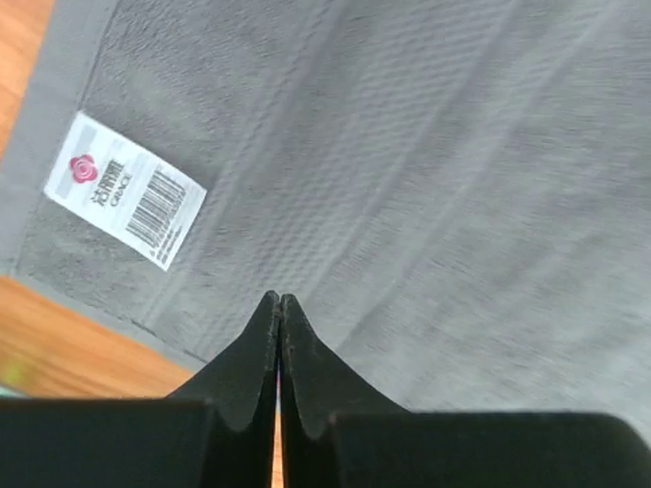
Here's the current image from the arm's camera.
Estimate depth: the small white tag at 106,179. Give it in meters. 0.173 m from the camera.
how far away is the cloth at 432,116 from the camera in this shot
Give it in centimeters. Estimated at 16.5 cm.
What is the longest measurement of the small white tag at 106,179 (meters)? around 0.049 m
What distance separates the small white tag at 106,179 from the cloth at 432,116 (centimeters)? Straight line: 10.8 cm.
